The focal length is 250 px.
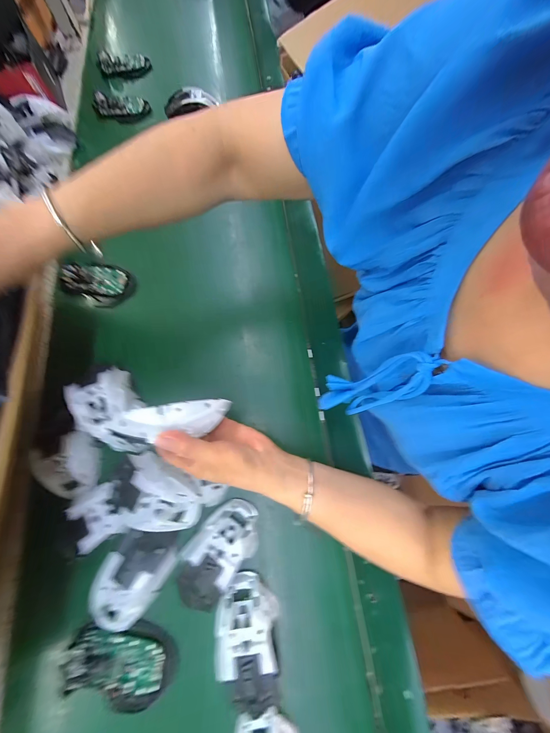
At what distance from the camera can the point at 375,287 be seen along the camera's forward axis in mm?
251

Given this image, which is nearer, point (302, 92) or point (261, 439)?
point (302, 92)

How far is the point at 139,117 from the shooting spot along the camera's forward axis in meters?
0.54

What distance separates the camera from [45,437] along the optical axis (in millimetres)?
323

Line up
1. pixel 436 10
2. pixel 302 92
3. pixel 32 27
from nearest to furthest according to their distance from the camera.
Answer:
pixel 436 10
pixel 302 92
pixel 32 27

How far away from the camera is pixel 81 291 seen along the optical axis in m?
0.41

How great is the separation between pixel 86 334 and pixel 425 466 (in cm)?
49.4

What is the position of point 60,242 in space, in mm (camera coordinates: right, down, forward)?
(-200, -116, 234)

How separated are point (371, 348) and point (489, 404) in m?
0.12

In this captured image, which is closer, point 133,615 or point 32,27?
point 133,615

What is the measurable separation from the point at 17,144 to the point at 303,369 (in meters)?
0.69

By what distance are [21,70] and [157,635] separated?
3.030 feet

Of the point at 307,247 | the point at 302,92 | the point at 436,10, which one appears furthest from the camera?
the point at 307,247

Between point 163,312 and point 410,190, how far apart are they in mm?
416

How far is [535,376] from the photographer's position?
146mm

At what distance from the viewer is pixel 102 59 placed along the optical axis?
572 millimetres

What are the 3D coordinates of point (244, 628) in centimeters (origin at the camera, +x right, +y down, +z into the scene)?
(-3.2, 27.7, 26.5)

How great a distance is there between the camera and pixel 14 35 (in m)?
0.47

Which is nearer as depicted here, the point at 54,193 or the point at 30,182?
the point at 54,193

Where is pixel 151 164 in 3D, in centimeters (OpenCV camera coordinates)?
(-11.1, -18.2, 22.5)

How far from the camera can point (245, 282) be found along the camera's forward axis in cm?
47.2

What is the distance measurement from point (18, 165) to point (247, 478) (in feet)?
2.10

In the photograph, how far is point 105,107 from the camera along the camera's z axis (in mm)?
530
